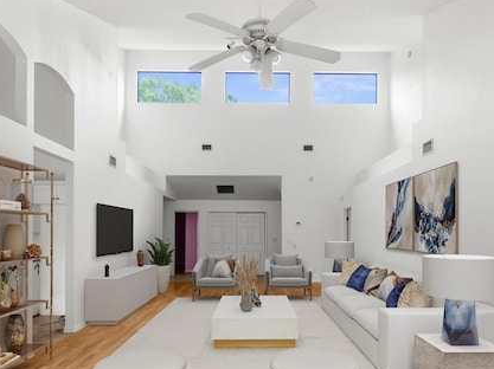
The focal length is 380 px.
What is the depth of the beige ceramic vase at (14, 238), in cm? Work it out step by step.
Opposite edges: (14, 222), (14, 259)
True size ≈ 34.7 cm
Apparent size = 259 - 222 = 37 px
Distance = focal length * true size / apparent size = 380 * 34.7 / 37 = 356.4 cm
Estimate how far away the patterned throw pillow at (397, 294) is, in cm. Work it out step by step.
Opposite edges: (405, 278), (388, 307)
True size ≈ 37.2 cm
Apparent size = sqrt((405 - 388)^2 + (307 - 278)^2) = 34 px
Distance = focal length * true size / apparent size = 380 * 37.2 / 34 = 415.8 cm
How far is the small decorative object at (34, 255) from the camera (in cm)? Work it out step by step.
Opposite edges: (40, 246), (37, 273)
True size ≈ 27.8 cm
Apparent size = sqrt((40 - 37)^2 + (273 - 246)^2) = 27 px
Distance = focal length * true size / apparent size = 380 * 27.8 / 27 = 391.3 cm
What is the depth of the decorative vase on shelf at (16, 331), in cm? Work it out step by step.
Opposite edges: (16, 314), (16, 353)
True size ≈ 37.1 cm
Apparent size = 353 - 314 = 39 px
Distance = focal length * true size / apparent size = 380 * 37.1 / 39 = 361.5 cm
